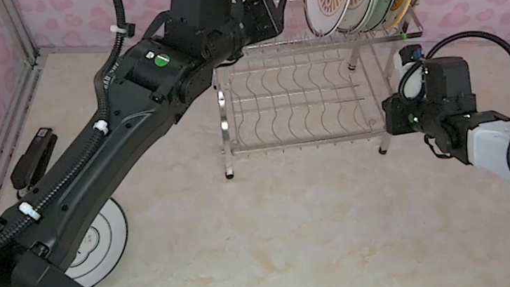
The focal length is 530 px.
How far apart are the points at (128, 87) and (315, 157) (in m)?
0.580
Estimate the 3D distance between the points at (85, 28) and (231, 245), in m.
0.622
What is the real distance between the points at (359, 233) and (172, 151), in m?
0.391
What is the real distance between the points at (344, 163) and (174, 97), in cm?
58.0
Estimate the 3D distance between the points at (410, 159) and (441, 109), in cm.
31.4
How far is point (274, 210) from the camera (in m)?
0.970
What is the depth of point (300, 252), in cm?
92.1
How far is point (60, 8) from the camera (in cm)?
117.8
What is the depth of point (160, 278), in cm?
89.3
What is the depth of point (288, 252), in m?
0.920
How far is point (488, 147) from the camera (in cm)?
66.4
